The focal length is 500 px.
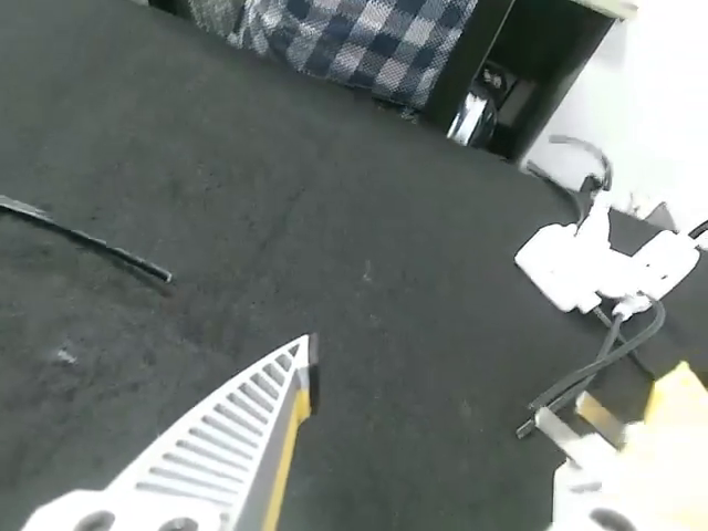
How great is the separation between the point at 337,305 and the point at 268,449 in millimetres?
165

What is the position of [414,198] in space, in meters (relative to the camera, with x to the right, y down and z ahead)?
(0.047, -0.041, 0.333)

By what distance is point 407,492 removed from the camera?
0.673 ft

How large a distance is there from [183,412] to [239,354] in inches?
1.35

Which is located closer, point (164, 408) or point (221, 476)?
point (221, 476)

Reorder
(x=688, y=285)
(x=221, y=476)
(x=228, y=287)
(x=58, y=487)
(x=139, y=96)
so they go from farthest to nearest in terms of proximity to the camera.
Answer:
1. (x=688, y=285)
2. (x=139, y=96)
3. (x=228, y=287)
4. (x=58, y=487)
5. (x=221, y=476)

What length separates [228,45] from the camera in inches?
15.25

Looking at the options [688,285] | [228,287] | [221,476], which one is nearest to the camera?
[221,476]

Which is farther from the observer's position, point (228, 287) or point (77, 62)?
point (77, 62)

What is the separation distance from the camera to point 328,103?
37.7 cm

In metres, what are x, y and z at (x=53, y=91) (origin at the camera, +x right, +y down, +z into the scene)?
(-0.171, -0.100, 0.298)

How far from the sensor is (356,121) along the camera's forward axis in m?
0.372

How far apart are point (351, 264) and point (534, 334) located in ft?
0.365

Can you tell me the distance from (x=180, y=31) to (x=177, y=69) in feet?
0.169

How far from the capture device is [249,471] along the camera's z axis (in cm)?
8.5

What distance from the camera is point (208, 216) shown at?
27.0 cm

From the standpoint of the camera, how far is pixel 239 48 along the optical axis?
391 mm

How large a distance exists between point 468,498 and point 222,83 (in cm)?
29.8

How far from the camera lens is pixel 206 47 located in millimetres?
377

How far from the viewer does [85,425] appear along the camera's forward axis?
0.186 meters

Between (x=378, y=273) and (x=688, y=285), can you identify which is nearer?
(x=378, y=273)

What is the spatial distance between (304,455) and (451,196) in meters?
0.210

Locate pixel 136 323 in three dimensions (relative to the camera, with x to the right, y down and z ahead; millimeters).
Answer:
(-89, 27, 218)
